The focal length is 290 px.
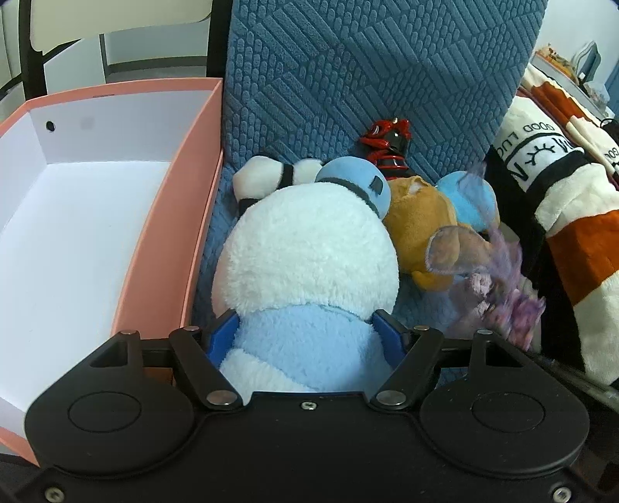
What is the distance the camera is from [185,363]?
0.070m

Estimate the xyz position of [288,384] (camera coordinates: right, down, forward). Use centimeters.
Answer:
(-0.7, 4.8, 8.4)

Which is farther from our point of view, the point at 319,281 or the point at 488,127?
the point at 488,127

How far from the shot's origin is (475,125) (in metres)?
0.331

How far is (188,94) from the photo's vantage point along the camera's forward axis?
265mm

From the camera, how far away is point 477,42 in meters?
0.247

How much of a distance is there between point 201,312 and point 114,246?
119 mm

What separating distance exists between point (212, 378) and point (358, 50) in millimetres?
313

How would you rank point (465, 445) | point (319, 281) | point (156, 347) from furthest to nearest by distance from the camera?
point (319, 281) > point (156, 347) > point (465, 445)

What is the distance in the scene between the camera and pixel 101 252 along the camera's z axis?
0.238 metres

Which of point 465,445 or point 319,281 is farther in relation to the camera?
point 319,281

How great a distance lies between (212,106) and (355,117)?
17.1 centimetres

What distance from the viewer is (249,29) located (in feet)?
0.740

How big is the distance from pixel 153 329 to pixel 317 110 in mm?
278

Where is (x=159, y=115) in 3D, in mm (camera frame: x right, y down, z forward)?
(-173, -136, 276)

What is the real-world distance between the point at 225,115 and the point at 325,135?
0.122 metres

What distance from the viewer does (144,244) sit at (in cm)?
13.0

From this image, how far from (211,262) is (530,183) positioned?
0.405m

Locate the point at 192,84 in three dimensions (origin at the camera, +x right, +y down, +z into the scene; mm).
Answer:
(-125, -159, 258)

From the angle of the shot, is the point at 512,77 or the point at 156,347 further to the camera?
the point at 512,77

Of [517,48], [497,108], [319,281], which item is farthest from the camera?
[497,108]

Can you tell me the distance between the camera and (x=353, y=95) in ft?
0.995

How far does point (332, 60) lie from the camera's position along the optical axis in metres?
0.266
